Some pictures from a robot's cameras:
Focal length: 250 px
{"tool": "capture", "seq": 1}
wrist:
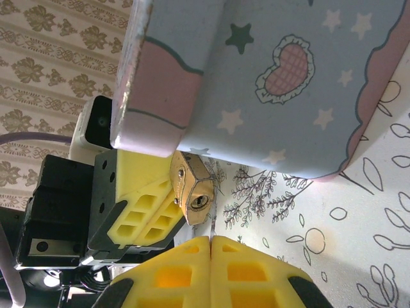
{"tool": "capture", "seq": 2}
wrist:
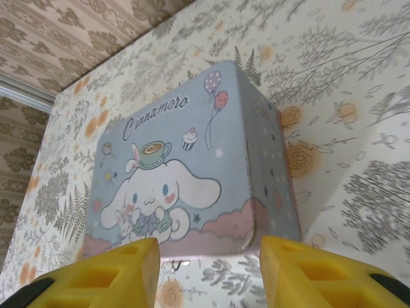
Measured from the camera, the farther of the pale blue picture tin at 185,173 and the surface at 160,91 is the surface at 160,91.
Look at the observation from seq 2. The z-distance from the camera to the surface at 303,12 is 23.8 centimeters.
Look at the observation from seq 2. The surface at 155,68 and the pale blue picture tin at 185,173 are 27.1 centimeters apart.
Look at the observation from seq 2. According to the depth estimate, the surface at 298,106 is 21.3 centimeters from the camera.
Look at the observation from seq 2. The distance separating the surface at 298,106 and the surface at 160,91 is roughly 21.0 centimeters.
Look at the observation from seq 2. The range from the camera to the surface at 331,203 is 17.5 centimeters.
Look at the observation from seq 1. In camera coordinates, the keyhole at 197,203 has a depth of 11.4 centimeters.
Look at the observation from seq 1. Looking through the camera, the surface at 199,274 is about 6.6 centimeters away.
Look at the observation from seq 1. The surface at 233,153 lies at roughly 7.3 centimeters from the camera.
